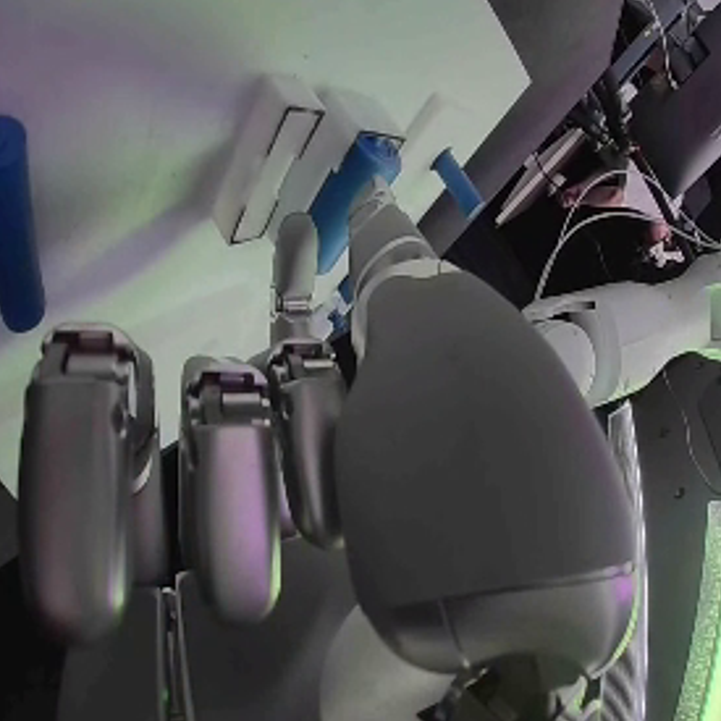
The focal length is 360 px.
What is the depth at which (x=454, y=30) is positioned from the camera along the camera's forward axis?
132 millimetres

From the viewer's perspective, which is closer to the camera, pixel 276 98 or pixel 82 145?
pixel 82 145

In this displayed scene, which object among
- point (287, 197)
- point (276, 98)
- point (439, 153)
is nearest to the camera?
point (276, 98)

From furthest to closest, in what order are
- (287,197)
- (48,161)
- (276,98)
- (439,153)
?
(439,153) → (287,197) → (276,98) → (48,161)

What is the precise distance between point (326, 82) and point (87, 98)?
0.268ft

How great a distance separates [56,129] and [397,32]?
0.392ft

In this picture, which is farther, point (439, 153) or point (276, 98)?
point (439, 153)

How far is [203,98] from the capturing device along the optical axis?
0.083 metres

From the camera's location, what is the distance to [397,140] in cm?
14.0

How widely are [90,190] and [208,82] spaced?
0.136ft

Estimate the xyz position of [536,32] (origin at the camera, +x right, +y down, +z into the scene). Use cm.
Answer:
(13.5, -19.5, 19.9)

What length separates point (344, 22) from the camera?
9.4cm

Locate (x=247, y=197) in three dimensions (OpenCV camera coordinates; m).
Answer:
(-0.040, -0.046, 0.116)

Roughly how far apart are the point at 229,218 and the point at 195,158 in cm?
2.6

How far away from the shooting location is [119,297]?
0.119 meters

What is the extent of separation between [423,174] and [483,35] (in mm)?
93

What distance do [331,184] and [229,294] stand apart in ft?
0.287

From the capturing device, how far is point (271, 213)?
0.133 meters

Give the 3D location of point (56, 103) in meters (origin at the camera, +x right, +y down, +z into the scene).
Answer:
(-0.069, -0.045, 0.052)

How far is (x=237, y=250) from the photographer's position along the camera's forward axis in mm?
160

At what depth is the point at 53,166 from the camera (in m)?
0.062

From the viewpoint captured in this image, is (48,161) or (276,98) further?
(276,98)

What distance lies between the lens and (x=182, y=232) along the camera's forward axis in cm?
12.0
